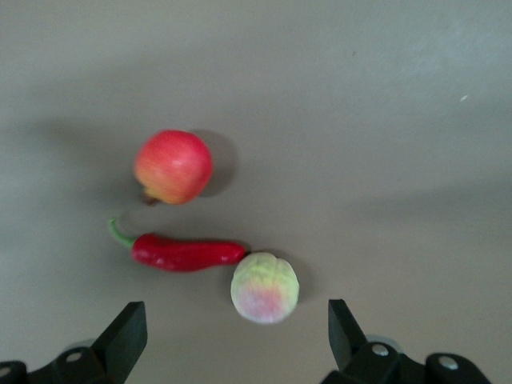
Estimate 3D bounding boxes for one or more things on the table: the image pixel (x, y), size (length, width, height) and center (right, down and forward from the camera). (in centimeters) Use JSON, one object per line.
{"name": "green and pink peach", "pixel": [265, 287], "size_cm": [7.2, 6.3, 6.4], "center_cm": [1.2, 10.3, 35.1]}
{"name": "red chili pepper", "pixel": [166, 254], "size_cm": [17.4, 3.8, 3.8], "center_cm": [-10.1, 6.6, 37.1]}

